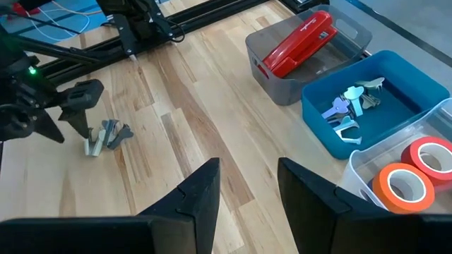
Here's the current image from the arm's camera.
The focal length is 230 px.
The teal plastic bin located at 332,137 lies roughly 0.27 m from the fingertips.
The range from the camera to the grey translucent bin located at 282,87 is 0.39 m.
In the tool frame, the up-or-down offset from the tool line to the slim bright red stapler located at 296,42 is 0.05 m up.
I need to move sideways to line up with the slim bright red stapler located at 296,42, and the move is 0.11 m right.
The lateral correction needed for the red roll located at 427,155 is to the right.
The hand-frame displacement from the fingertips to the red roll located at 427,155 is 0.26 m right, 0.09 m down and 0.18 m forward.
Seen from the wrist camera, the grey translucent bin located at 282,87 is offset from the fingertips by 0.08 m right.
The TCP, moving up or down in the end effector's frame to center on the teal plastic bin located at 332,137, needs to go 0.08 m down.
